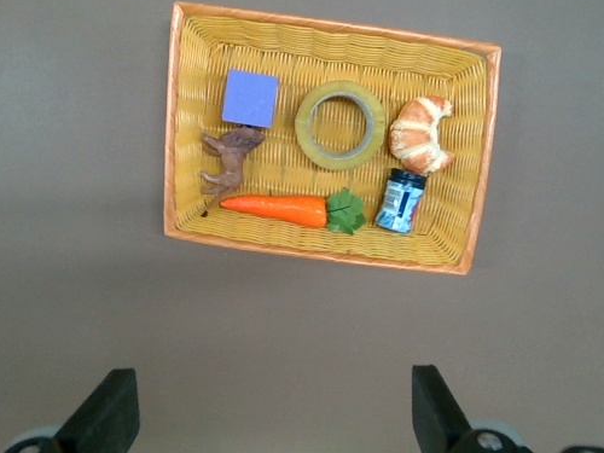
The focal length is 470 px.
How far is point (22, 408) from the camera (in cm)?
68.8
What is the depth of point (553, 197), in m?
0.64
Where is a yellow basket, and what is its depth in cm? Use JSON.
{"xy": [405, 65], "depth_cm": 59.2}
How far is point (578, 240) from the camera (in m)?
0.65
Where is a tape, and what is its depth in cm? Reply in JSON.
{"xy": [348, 89], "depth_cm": 58.5}
